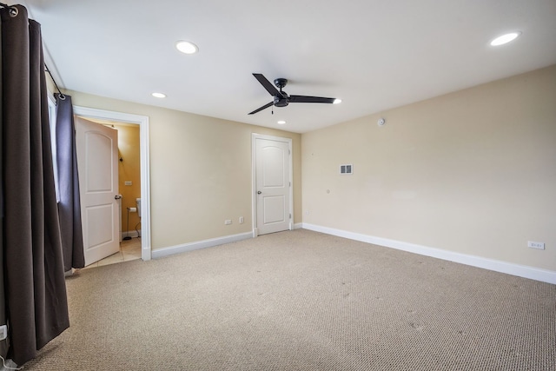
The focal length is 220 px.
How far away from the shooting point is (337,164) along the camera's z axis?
4.82 m

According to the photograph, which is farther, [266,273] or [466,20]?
[266,273]

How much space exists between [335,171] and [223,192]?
2.47m

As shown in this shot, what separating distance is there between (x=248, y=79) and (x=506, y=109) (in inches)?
129

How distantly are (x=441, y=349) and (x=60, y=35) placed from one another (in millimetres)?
3882

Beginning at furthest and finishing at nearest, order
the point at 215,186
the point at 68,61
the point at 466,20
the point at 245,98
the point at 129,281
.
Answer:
the point at 215,186 → the point at 245,98 → the point at 129,281 → the point at 68,61 → the point at 466,20

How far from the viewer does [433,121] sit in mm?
3367

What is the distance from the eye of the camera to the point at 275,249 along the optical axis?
3.86 metres

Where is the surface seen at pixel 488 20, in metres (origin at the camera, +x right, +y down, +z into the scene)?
(1.67, -1.31, 1.72)

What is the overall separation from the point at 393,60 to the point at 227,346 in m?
3.03

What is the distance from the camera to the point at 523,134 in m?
2.66

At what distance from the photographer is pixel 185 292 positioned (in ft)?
7.94

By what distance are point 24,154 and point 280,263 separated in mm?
2804

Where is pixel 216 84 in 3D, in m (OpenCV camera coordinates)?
(-0.78, -1.29, 2.78)

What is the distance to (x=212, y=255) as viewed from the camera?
11.9 ft

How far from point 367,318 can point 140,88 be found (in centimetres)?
371

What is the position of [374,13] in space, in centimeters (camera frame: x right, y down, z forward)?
(73, -130, 164)

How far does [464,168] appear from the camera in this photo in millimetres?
3094

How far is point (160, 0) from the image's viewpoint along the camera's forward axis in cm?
151

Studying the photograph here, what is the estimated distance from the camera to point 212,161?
4.12m

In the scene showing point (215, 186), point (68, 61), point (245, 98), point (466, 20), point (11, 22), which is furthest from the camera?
point (215, 186)
